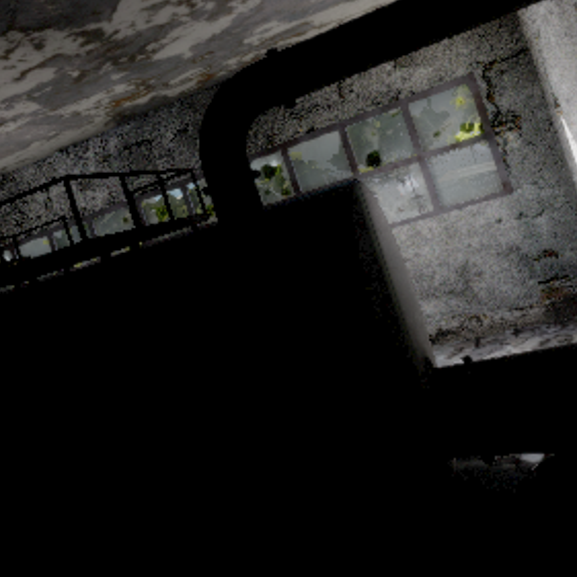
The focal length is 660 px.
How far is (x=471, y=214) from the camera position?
1408 centimetres

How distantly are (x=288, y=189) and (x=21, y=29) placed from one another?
42349 mm

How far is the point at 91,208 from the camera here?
52.7 ft

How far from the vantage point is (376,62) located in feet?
24.3

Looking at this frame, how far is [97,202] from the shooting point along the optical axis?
15998 millimetres

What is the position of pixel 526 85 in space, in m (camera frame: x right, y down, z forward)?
(4.41, -3.93, 13.39)

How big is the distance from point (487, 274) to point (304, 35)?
6.04 meters

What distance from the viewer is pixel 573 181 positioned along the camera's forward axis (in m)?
13.5

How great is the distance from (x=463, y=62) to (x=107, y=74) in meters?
7.02

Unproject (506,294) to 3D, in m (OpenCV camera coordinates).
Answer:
(4.17, 0.05, 14.24)

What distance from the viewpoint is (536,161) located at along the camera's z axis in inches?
536

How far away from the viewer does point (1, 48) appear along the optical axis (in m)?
8.04

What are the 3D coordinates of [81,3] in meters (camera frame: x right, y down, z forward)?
(-2.56, -3.57, 7.62)

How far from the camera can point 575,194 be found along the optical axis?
44.6ft

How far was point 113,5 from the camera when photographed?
8.08 meters

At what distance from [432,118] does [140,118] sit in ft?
124
